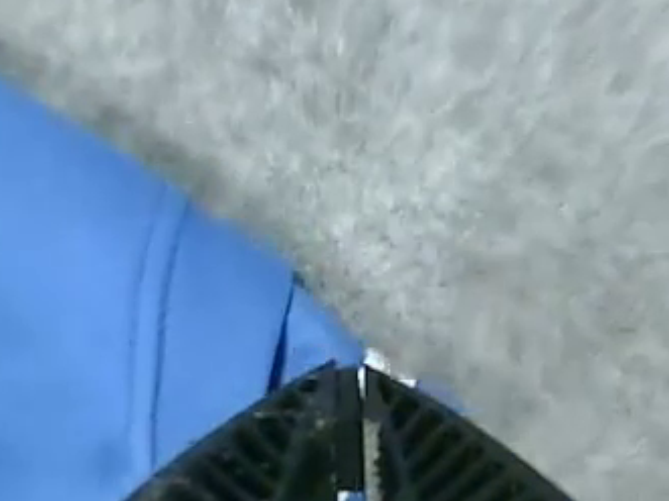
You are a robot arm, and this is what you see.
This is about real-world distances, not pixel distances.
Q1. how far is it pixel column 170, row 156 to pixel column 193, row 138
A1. 0.5 cm

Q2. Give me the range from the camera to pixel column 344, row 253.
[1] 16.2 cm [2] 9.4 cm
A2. 1

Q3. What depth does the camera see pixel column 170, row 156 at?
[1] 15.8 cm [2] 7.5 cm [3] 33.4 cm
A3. 1

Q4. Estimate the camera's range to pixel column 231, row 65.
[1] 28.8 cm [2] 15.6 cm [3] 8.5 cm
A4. 2

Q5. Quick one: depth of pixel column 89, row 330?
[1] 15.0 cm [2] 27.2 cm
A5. 1

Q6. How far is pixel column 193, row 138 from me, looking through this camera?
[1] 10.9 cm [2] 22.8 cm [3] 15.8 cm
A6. 3

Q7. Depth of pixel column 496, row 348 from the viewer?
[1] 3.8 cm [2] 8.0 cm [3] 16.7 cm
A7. 3

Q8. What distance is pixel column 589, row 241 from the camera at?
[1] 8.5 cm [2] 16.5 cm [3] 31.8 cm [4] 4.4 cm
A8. 2

